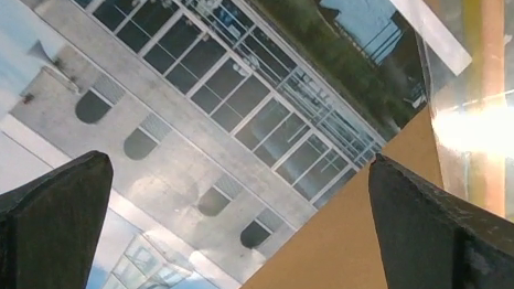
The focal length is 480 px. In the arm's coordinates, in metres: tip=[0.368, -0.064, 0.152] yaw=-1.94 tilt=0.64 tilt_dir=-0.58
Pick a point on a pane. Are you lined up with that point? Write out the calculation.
Pane: at (181, 35)
Going straight down, the gripper lands at: (211, 75)
Offset right in the image ≈ -0.017 m
Offset up in the image ≈ 0.024 m
Image right, in the arm's axes = (cos(yaw), sin(yaw)) = (cos(-1.94), sin(-1.94)) = (-0.361, -0.933)
Image up, in the arm's axes = (-sin(yaw), cos(yaw)) = (0.933, -0.361)
Move = offset right × image right + offset up × image up = -0.017 × (-0.361, -0.933) + 0.024 × (0.933, -0.361) = (0.029, 0.007) m
New position = tip + move = (0.368, -0.064) + (0.029, 0.007) = (0.397, -0.057) m
Distance to move = √(0.029² + 0.007²) = 0.030 m
Lined up (within 0.02 m)? 0.030 ≥ 0.02, so no
